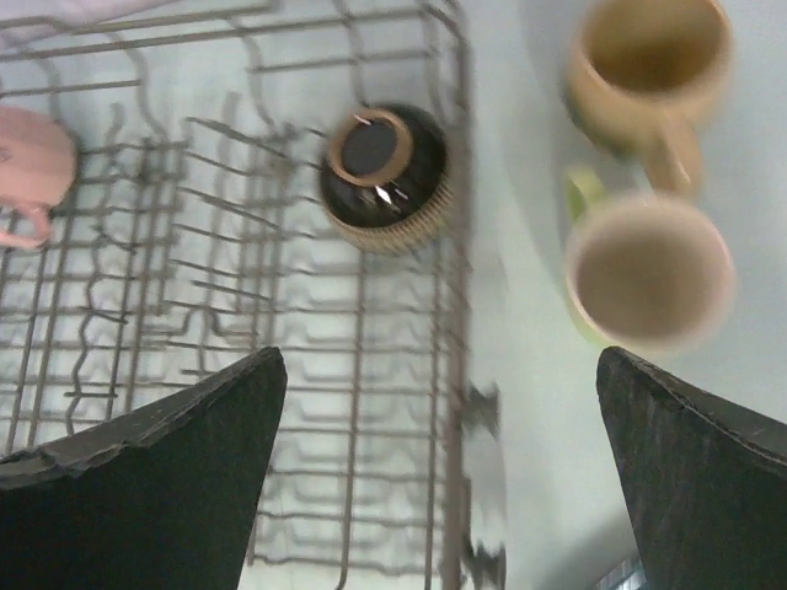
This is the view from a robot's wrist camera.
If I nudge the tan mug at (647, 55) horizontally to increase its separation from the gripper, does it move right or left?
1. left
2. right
2
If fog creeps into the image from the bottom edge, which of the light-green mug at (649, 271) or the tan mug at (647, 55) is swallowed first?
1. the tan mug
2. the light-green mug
2
